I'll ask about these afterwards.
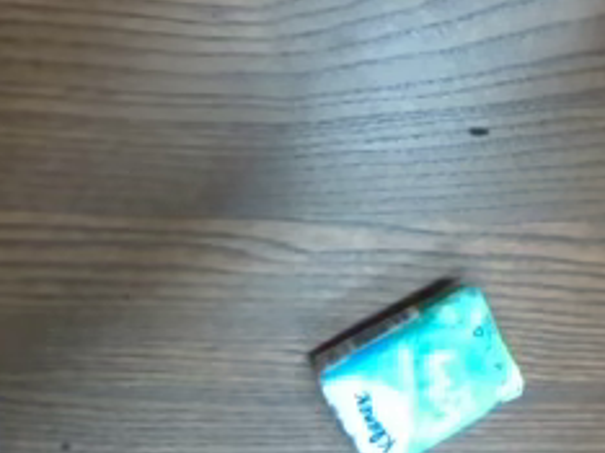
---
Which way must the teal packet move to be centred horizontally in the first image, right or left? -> left
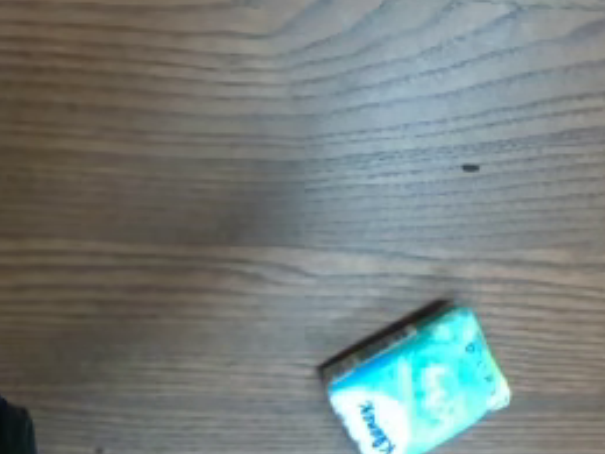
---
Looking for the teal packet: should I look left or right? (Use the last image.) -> right
